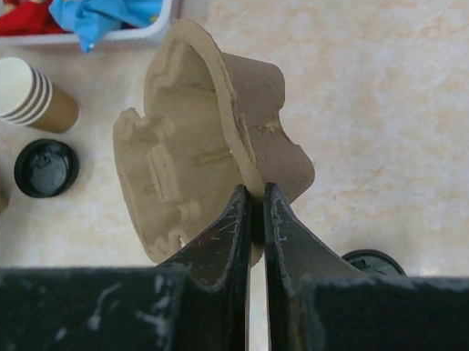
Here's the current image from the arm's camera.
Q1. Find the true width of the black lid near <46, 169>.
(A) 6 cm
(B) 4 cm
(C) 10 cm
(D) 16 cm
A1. C

